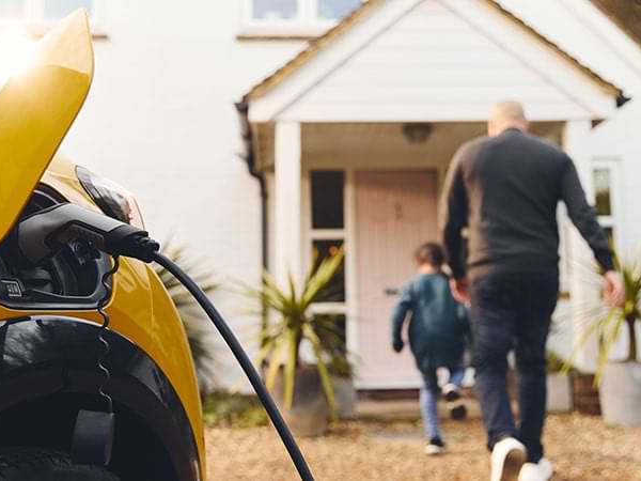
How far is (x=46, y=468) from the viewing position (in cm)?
112

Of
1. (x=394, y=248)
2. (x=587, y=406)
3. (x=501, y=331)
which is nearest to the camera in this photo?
(x=501, y=331)

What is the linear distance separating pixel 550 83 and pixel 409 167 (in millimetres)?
2090

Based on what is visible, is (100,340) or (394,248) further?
(394,248)

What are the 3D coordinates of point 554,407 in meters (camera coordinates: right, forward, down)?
(1.94, 6.46, 1.38)

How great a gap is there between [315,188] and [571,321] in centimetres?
298

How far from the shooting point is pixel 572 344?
314 inches

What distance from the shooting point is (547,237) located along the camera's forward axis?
355 centimetres

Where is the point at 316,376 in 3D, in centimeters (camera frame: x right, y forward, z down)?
(-3, 568, 99)

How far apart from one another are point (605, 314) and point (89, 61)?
21.0ft

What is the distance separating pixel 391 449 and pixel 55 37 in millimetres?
4467

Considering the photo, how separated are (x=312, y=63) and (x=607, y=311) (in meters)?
3.30

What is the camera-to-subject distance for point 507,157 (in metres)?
3.59

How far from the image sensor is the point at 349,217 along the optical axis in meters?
8.32

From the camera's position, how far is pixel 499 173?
3588 mm

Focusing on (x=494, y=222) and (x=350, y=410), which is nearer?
(x=494, y=222)

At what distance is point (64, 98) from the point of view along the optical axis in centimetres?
104

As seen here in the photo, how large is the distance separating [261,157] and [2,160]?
7.06 meters

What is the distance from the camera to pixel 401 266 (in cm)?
827

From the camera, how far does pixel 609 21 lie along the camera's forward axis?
8174mm

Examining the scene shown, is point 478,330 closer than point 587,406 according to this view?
Yes

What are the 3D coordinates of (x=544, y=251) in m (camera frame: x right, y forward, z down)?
(1.01, 3.51, 0.05)

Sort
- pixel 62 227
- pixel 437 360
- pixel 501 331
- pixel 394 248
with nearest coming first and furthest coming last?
pixel 62 227 → pixel 501 331 → pixel 437 360 → pixel 394 248
